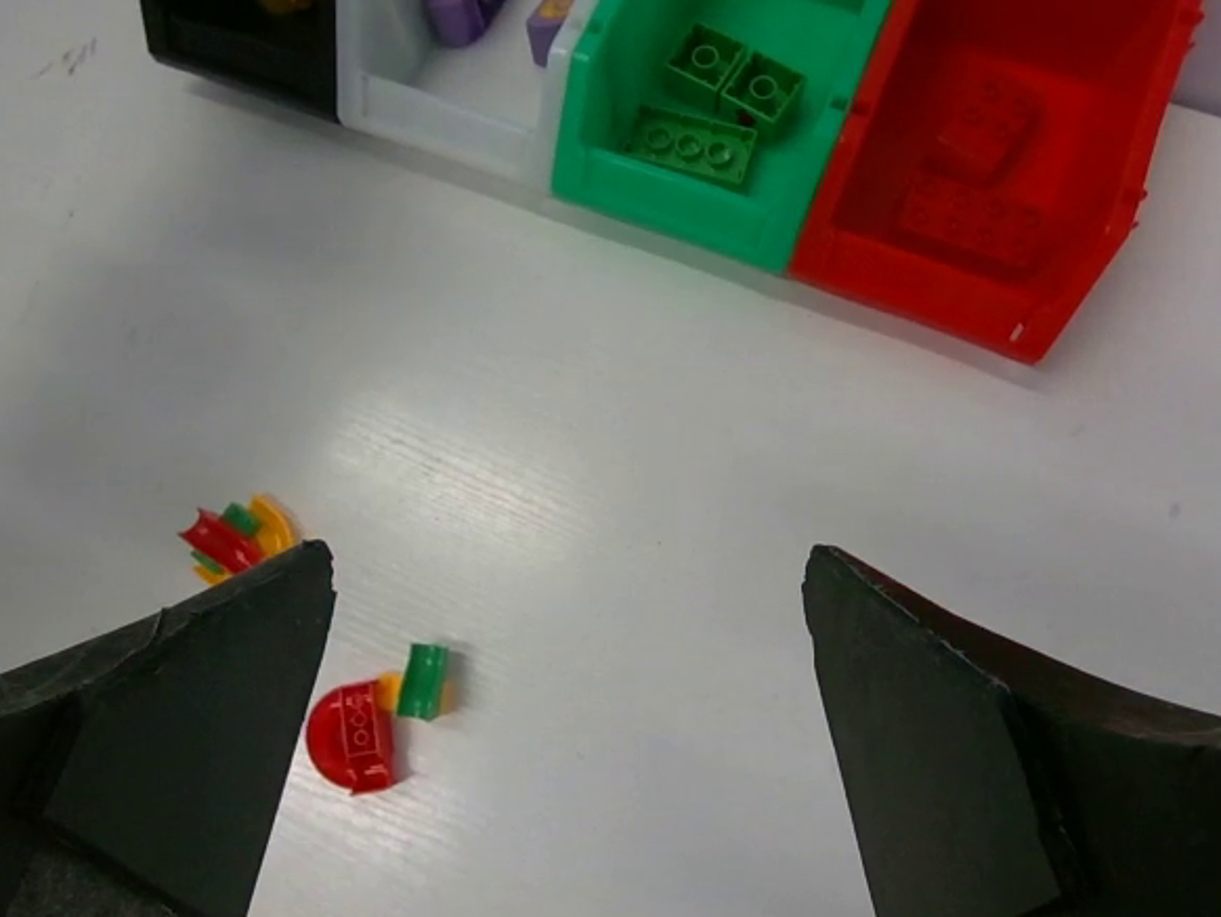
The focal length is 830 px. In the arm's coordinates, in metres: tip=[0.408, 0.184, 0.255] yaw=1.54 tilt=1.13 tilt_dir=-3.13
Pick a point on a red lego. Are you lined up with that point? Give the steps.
Red lego: at (351, 743)
Spot straight below the gripper: (638, 630)
Error right in the image ≈ -0.128 m
Error up in the image ≈ -0.051 m
Image right, in the arm's axes = (cos(yaw), sin(yaw)) = (cos(1.54), sin(1.54)) = (0.031, 1.000)
Image up, in the arm's axes = (-sin(yaw), cos(yaw)) = (-1.000, 0.031)
Move = error right × image right + error up × image up = -0.128 × (0.031, 1.000) + (-0.051) × (-1.000, 0.031) = (0.047, -0.130) m
New position = tip + move = (0.408, 0.184) + (0.047, -0.130) = (0.455, 0.054) m
Length of the move = √(0.047² + (-0.130)²) = 0.138 m
Lined up (within 0.02 m)? 0.138 ≥ 0.02, so no
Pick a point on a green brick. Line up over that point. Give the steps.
Green brick: at (705, 150)
Spot straight below the gripper: (638, 630)
Error right in the image ≈ 0.038 m
Error up in the image ≈ 0.236 m
Image right, in the arm's axes = (cos(yaw), sin(yaw)) = (cos(1.54), sin(1.54)) = (0.031, 1.000)
Image up, in the arm's axes = (-sin(yaw), cos(yaw)) = (-1.000, 0.031)
Move = error right × image right + error up × image up = 0.038 × (0.031, 1.000) + 0.236 × (-1.000, 0.031) = (-0.235, 0.045) m
New position = tip + move = (0.408, 0.184) + (-0.235, 0.045) = (0.173, 0.229) m
Length of the move = √((-0.235)² + 0.045²) = 0.239 m
Lined up before moving (within 0.02 m)? 0.239 ≥ 0.02, so no
